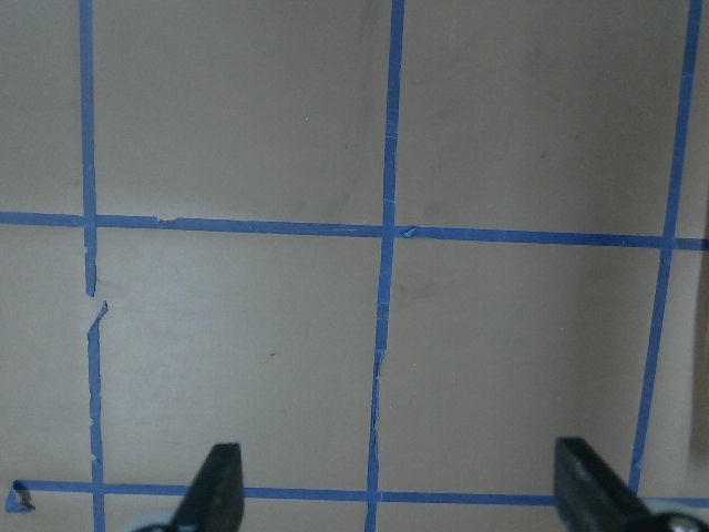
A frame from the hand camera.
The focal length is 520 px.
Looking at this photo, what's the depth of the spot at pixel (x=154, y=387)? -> Roughly 44.7 cm.
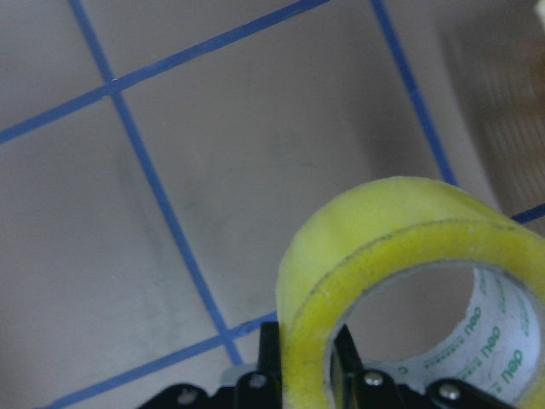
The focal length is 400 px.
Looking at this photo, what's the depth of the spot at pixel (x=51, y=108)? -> Roughly 34.2 cm.
